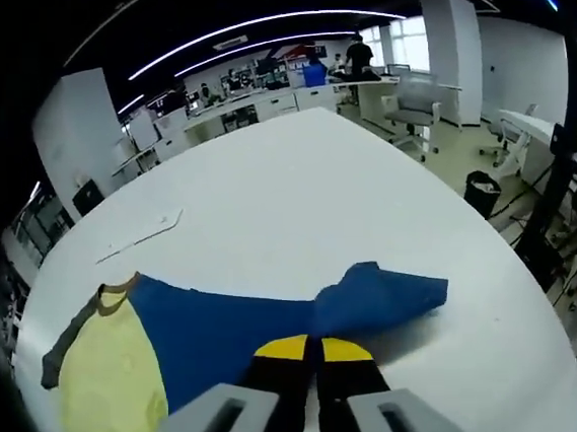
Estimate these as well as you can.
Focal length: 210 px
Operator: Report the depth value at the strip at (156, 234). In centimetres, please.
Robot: about 36.7 centimeters
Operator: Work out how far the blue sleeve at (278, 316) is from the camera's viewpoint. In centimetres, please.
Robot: about 17.6 centimeters
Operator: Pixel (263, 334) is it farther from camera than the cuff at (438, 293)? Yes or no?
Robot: yes
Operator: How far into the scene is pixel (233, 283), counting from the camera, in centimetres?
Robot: about 22.9 centimeters
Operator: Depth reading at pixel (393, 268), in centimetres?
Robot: about 19.1 centimeters
